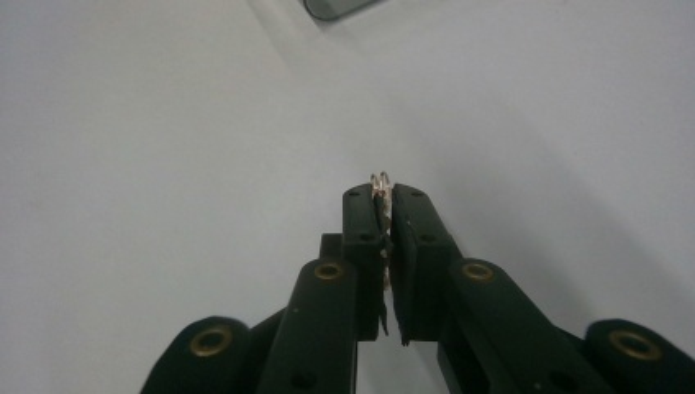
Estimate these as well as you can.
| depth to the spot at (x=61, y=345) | 5.2 inches. |
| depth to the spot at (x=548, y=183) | 5.4 inches. |
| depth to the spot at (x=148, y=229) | 5.9 inches. |
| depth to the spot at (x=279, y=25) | 7.5 inches. |
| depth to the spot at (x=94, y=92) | 7.3 inches. |
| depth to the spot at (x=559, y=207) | 5.3 inches. |
